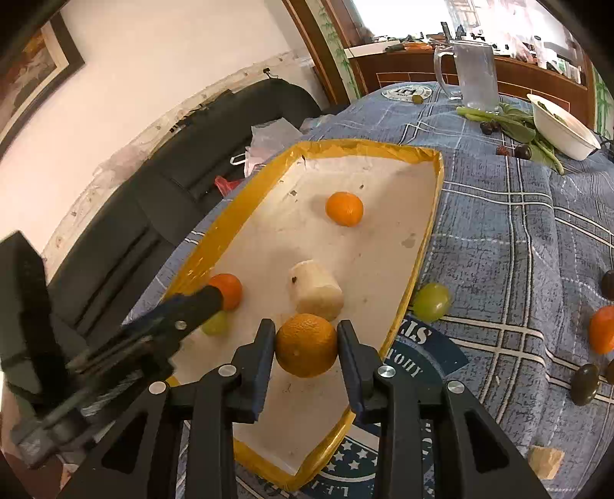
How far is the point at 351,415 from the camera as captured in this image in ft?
0.321

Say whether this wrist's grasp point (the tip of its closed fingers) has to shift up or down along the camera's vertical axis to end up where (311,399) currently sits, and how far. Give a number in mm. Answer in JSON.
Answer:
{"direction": "down", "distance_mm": 52}

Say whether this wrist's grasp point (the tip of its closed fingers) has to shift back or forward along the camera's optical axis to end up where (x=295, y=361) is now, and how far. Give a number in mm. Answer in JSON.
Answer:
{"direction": "back", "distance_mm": 26}

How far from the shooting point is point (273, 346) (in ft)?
0.346

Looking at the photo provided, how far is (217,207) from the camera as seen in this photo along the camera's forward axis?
341mm

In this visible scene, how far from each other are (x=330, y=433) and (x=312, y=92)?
5.785 ft

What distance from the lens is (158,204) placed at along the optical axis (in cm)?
79.3

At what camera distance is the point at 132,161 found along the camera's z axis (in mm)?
765

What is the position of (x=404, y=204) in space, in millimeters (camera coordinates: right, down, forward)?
(97, -58, 206)

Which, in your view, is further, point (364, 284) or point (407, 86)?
point (407, 86)

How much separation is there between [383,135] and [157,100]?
1126 mm

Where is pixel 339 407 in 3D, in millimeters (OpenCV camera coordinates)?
(23, 90, 127)

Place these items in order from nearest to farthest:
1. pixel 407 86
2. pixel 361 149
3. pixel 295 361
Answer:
1. pixel 295 361
2. pixel 361 149
3. pixel 407 86

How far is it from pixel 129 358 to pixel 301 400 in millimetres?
111

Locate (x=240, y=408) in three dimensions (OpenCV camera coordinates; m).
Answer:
(-0.020, 0.046, 0.063)

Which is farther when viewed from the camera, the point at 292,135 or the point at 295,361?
the point at 292,135

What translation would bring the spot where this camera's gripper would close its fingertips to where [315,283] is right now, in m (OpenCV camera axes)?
(0.007, -0.025, 0.023)

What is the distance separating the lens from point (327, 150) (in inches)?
10.38

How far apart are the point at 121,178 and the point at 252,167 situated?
0.626 metres

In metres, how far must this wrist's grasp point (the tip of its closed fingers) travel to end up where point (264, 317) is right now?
0.071

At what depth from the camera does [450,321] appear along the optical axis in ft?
0.434

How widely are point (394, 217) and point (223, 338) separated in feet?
0.622

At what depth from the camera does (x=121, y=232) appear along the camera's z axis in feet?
2.431

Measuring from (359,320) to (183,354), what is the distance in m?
0.169

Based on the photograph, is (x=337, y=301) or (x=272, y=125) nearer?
(x=337, y=301)

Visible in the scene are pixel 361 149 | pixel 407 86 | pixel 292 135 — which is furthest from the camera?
pixel 292 135

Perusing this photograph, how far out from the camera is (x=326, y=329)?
10.9cm
